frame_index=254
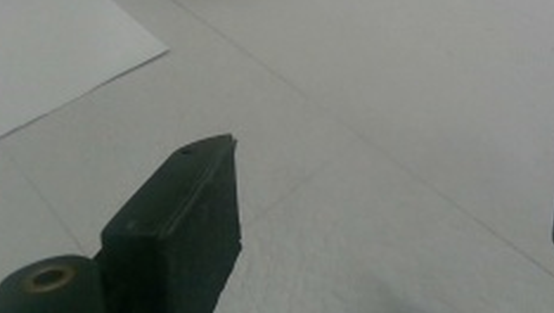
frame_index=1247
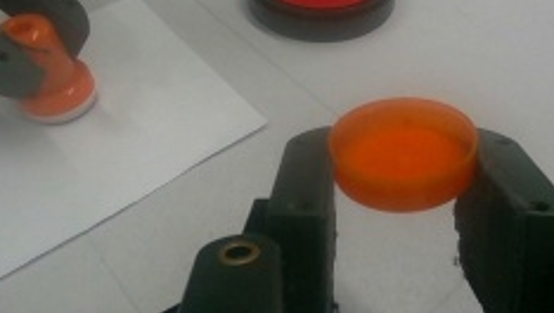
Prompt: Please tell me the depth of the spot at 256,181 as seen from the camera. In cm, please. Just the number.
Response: 17.4

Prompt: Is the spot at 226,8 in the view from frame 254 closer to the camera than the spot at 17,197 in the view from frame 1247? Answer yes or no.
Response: No

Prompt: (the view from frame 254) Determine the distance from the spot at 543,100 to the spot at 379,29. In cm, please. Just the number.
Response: 7.5

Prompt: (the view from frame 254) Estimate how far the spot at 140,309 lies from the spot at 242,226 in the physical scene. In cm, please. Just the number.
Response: 9.1

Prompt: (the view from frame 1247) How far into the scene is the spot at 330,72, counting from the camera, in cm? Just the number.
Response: 20.6

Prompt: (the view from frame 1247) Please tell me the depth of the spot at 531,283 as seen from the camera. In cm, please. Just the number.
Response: 6.9

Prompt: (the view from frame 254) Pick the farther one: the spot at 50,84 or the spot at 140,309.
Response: spot at 50,84

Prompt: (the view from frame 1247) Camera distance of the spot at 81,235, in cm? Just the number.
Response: 16.7

